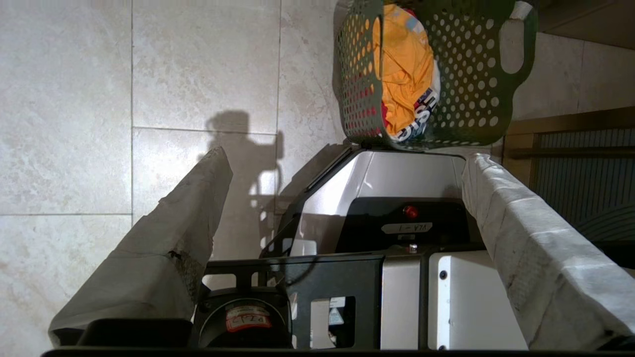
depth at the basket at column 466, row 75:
71 cm
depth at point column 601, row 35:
93 cm
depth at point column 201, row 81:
74 cm
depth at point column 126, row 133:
72 cm
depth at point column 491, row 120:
65 cm
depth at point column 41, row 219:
68 cm
